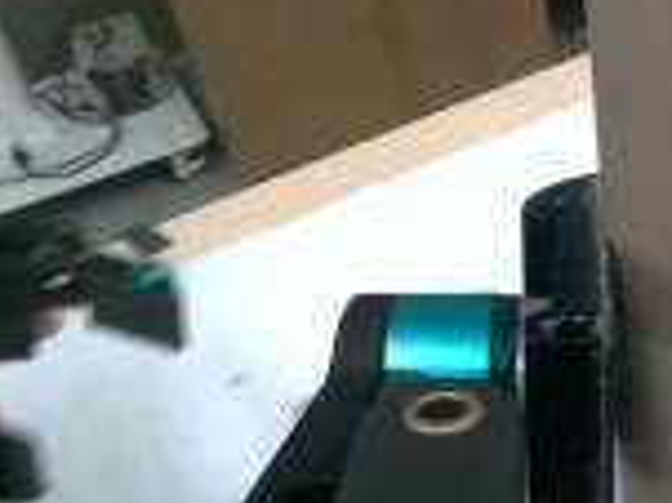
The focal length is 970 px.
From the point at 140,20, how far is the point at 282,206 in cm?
197.7

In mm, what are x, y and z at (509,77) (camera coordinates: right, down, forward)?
(380, -383, 2105)

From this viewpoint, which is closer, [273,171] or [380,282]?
[380,282]

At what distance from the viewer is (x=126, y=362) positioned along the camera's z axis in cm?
55.9

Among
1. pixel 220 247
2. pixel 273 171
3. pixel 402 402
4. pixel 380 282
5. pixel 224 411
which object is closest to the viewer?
pixel 402 402

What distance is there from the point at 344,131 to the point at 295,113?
11.0cm

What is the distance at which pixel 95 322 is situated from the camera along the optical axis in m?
0.375

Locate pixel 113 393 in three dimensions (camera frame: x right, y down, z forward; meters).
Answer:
(-0.108, 0.072, 0.538)

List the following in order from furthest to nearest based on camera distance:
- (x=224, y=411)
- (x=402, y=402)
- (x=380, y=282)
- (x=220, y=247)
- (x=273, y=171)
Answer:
(x=273, y=171) > (x=220, y=247) > (x=380, y=282) > (x=224, y=411) > (x=402, y=402)

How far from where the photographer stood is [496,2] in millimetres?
2025

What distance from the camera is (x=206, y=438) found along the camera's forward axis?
19.20 inches

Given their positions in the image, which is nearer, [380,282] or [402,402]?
[402,402]

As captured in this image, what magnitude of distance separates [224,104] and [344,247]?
1463mm

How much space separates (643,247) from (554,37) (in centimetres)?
229.7

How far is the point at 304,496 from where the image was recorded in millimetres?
71

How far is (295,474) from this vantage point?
73 millimetres

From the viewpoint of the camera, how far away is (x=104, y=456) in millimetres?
500

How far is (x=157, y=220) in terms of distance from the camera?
6.747ft

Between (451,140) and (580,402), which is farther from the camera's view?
(451,140)

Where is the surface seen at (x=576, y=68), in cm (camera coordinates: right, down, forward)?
(18.2, -14.0, 72.0)

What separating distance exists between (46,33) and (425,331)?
2562 mm

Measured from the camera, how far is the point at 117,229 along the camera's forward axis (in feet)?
6.789

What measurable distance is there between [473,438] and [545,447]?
0.046 ft
